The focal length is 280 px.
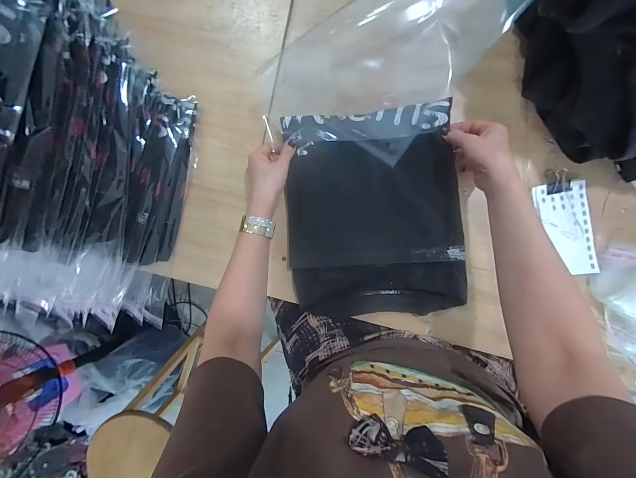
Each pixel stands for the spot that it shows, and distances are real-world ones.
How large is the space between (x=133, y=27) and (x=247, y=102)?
232 millimetres

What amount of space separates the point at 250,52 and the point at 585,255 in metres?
0.63

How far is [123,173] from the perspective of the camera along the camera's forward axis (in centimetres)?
41.6

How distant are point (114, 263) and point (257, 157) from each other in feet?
1.00

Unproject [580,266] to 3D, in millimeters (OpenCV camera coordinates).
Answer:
(397, 42, 419)

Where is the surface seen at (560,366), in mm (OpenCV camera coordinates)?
(228, 120, 261)

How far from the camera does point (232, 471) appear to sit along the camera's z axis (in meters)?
0.20

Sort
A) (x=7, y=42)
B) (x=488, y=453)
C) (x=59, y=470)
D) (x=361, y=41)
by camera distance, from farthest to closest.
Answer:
(x=59, y=470) > (x=361, y=41) > (x=7, y=42) > (x=488, y=453)

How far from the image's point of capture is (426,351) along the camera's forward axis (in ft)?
1.35

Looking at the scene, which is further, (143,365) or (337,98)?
(143,365)

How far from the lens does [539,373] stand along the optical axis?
10.63 inches

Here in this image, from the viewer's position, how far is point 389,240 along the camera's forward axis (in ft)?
1.47

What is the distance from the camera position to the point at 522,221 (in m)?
0.32

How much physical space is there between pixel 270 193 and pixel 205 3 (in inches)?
15.02

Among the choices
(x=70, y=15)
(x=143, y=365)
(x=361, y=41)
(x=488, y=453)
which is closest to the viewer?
(x=488, y=453)

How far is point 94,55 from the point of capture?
358 millimetres

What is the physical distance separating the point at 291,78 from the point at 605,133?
44.6 cm

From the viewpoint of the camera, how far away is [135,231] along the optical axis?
0.47 metres

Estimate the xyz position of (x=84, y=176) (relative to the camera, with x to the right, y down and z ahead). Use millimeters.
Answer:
(-322, -87, 381)

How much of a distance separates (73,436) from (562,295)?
6.308ft

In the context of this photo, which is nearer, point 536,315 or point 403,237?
point 536,315

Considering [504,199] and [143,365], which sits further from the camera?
[143,365]

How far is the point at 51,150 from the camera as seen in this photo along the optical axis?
33.6 cm
